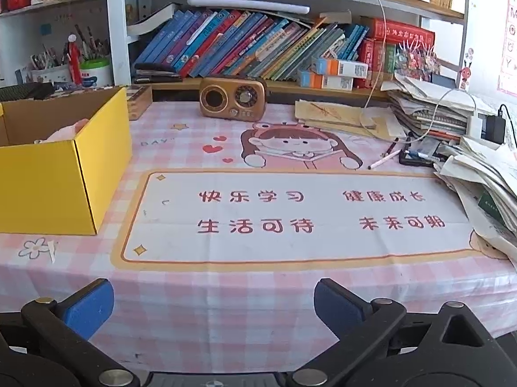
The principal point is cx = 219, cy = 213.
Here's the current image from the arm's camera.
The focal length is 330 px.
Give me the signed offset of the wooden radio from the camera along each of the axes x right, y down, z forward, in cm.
(3.3, -21.1, 64.1)
